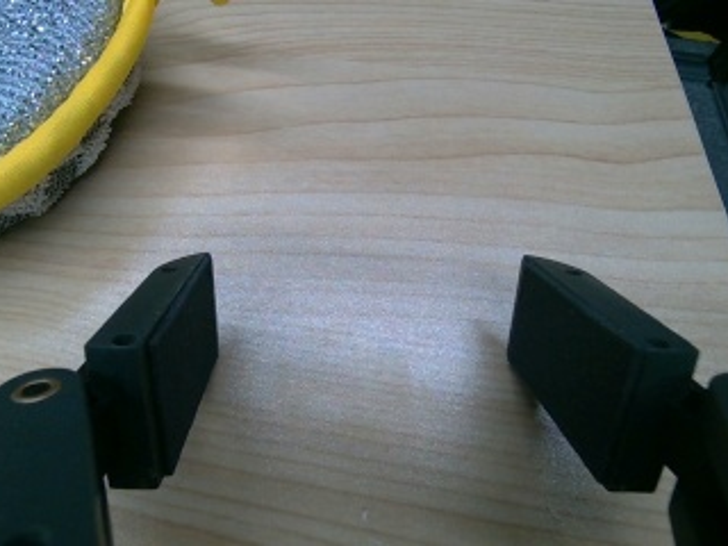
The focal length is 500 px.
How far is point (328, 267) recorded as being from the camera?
11.8 centimetres

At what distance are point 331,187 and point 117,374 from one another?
0.262 ft

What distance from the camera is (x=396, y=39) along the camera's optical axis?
15.8cm

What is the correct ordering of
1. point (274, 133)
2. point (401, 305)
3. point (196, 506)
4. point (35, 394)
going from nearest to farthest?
point (35, 394)
point (196, 506)
point (401, 305)
point (274, 133)

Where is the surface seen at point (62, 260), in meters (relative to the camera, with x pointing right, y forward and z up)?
(-0.073, 0.114, 0.003)

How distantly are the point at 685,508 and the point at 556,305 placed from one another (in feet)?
0.102

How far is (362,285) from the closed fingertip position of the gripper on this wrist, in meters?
0.005

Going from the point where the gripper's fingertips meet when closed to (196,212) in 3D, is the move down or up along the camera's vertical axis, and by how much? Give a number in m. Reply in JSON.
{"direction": "up", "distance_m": 0.022}

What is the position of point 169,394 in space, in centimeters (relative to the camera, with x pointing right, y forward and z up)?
(-2.8, 6.8, -1.7)

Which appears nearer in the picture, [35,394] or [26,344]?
[35,394]

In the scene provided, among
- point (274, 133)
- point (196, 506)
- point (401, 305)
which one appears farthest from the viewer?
point (274, 133)

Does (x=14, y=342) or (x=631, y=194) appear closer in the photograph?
(x=14, y=342)

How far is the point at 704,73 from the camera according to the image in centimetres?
93.6

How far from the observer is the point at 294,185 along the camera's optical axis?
129 mm

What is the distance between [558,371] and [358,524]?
46mm

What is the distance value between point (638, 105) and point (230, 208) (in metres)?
0.121

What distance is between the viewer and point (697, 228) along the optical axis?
13.1 centimetres

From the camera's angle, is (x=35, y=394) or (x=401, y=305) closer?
(x=35, y=394)

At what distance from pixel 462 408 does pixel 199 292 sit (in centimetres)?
5.9

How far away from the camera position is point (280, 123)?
13.8 centimetres

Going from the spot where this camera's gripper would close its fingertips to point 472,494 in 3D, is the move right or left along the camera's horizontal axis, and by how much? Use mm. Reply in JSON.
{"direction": "right", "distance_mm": 21}

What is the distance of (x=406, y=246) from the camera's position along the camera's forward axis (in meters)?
0.122

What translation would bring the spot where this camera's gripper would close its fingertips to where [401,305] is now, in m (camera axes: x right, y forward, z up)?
(0.009, 0.002, -0.001)

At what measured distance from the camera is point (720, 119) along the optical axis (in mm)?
887

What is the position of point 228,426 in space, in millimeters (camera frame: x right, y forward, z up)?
(-28, 99, -32)

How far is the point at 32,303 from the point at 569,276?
0.113 metres

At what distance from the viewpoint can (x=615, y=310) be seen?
0.248 ft
